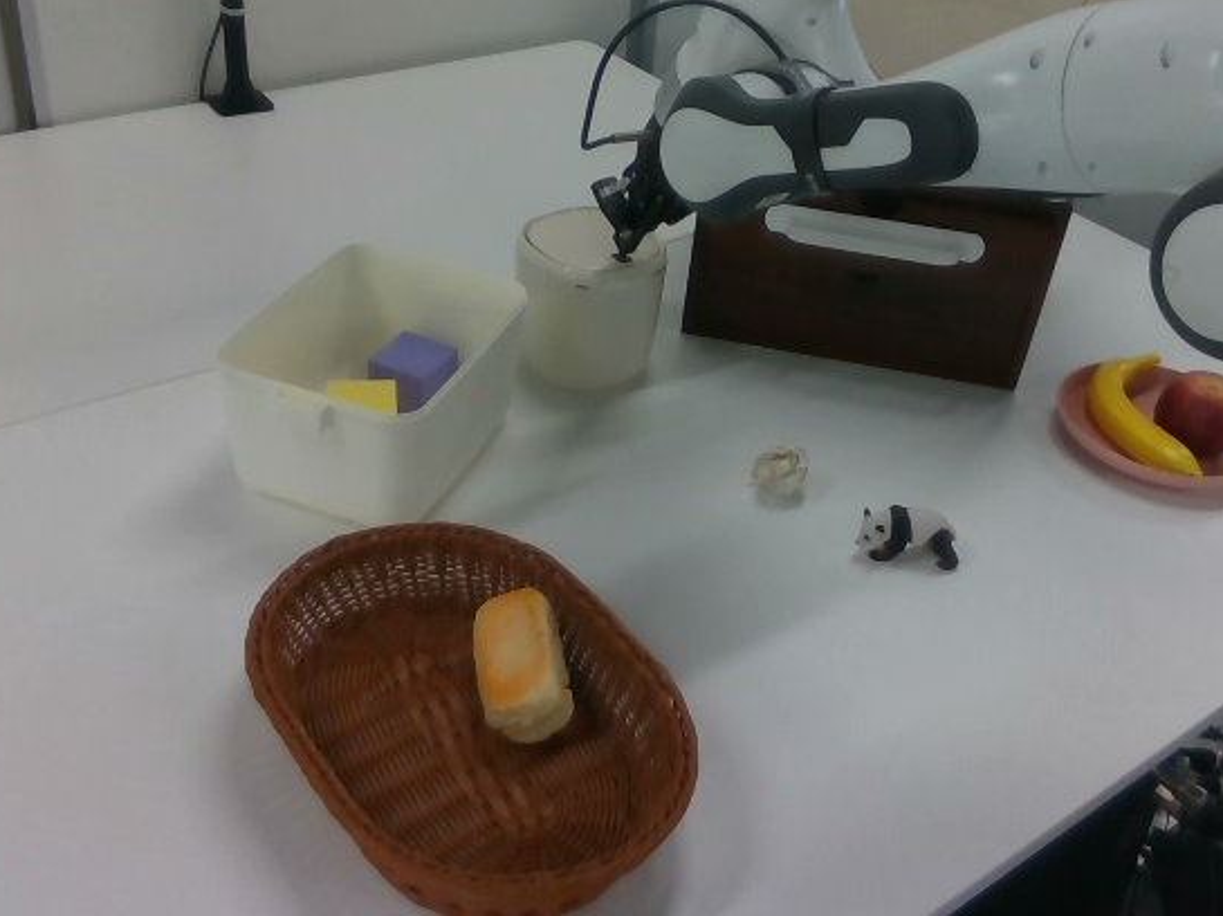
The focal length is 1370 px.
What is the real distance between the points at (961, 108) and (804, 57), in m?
0.206
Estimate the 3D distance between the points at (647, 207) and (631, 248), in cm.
8.0
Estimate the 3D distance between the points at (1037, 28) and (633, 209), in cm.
48.4
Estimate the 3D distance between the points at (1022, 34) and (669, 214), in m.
0.452
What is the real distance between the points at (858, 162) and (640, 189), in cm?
34.0
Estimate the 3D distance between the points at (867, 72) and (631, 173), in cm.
24.7
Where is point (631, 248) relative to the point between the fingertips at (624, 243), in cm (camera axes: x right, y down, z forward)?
0.6, 0.5, -0.8
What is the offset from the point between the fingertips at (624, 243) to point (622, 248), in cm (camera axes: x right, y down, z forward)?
-0.2, 0.5, -1.0
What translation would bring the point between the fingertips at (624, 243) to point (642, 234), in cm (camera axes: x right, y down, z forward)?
1.6, -0.6, -2.7
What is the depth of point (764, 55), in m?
0.994
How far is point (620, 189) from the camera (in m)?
1.162
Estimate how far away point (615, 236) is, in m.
1.250
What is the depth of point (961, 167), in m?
0.811
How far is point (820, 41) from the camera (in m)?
0.966
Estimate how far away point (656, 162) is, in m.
1.125
